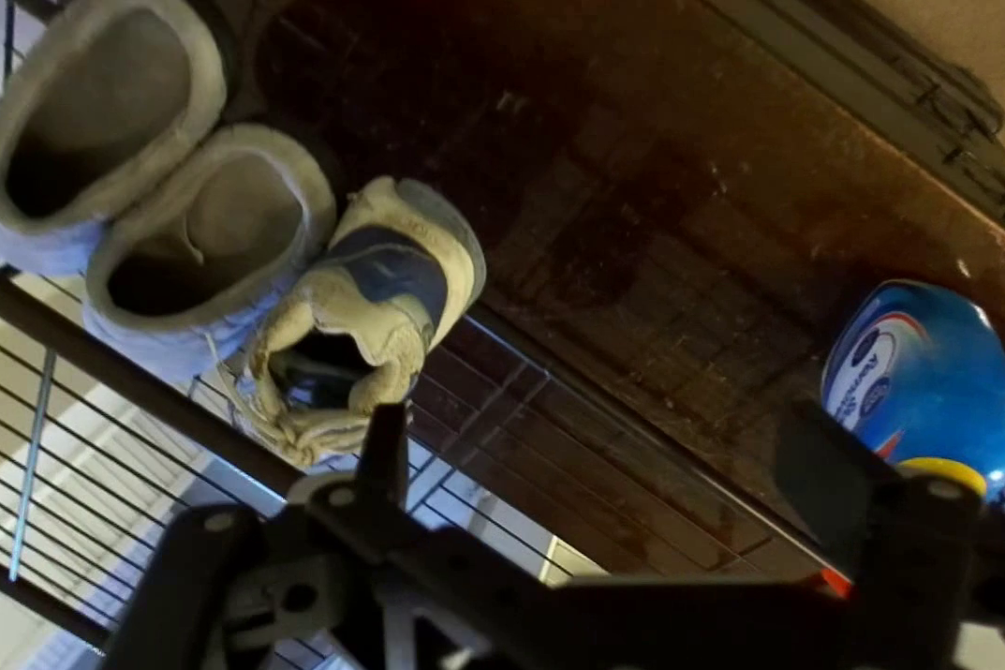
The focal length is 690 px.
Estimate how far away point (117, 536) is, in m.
1.51
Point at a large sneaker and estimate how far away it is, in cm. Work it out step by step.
Pixel: (106, 111)
Edge pixels: (25, 59), (159, 181)
Size in pixels = sqrt((159 - 25)^2 + (181 - 59)^2) = 181 px
True size ≈ 10.5 cm
Distance = focal length * true size / size in pixels = 690 * 10.5 / 181 = 40.0 cm
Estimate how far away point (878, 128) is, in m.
0.42
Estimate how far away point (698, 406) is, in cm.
58.3
